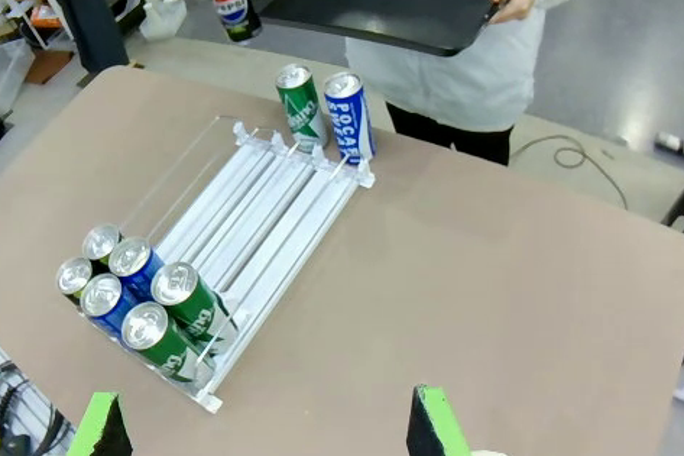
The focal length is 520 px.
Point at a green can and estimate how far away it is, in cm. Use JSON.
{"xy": [178, 287], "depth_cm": 52.2}
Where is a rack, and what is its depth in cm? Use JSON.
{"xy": [245, 206], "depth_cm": 74.5}
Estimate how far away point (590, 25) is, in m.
2.074
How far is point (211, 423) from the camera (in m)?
0.577
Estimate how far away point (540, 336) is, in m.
0.529
